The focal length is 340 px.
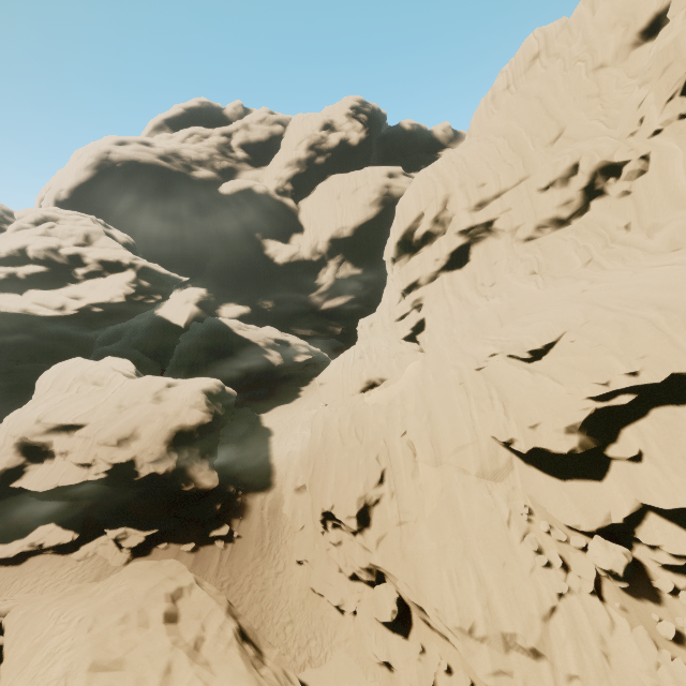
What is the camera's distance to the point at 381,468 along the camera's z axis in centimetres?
1838

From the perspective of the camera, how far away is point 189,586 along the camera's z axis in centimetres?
1284

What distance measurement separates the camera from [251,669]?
1041 cm

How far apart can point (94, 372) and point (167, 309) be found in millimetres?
46366

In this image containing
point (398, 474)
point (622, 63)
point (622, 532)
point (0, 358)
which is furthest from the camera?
point (0, 358)

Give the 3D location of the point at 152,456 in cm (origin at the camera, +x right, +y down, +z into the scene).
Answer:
(-1165, 692, 2100)

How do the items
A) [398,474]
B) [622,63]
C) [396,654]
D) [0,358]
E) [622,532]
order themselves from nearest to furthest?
[622,532] → [396,654] → [398,474] → [622,63] → [0,358]

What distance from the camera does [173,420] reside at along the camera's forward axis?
24.0m

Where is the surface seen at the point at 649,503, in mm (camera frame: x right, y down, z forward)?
(10602, 5552, 11883)

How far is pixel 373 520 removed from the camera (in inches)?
657

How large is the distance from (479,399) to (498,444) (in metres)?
2.92

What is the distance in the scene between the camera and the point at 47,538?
60.5 feet

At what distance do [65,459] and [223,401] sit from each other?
40.8 ft

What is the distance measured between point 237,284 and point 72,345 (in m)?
38.9

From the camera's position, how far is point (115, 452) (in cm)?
2034

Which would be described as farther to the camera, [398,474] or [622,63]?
[622,63]

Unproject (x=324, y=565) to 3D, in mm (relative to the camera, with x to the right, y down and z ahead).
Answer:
(-960, 11378, 17547)

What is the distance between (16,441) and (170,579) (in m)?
16.0

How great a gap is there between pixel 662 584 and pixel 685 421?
5.54 metres

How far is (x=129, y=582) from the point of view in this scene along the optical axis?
12055mm

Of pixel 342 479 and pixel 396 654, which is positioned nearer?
pixel 396 654

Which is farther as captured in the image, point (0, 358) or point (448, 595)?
point (0, 358)

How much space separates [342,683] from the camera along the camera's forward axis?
43.1ft
